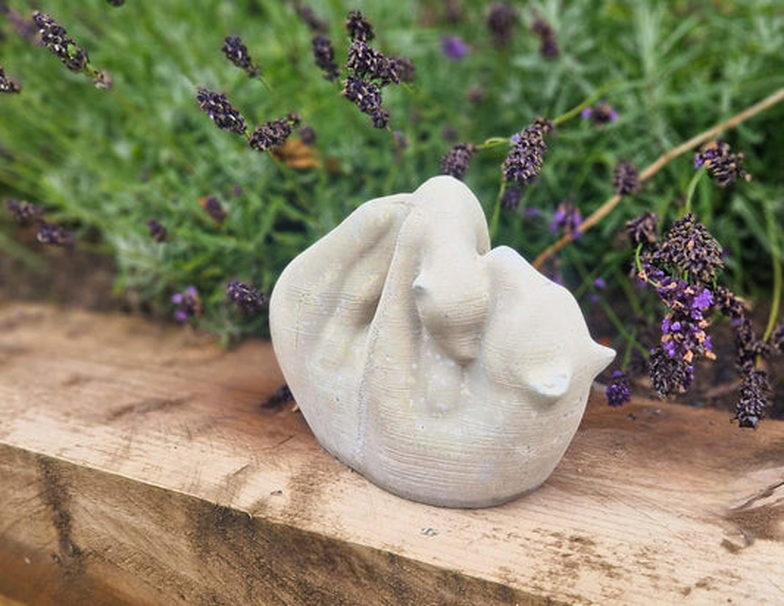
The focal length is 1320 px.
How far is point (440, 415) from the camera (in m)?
0.49
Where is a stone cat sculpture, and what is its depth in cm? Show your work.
Location: (434, 350)
Edge pixels: (314, 244), (555, 465)
Apparent size = √((555 - 314)² + (465 - 244)²) = 327 px
Physical size ≈ 12.3 cm
Distance from the camera = focal length × physical size / apparent size = 1320 × 12.3 / 327 = 49.7 cm
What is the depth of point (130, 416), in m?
0.59
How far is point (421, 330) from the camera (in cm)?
50.2
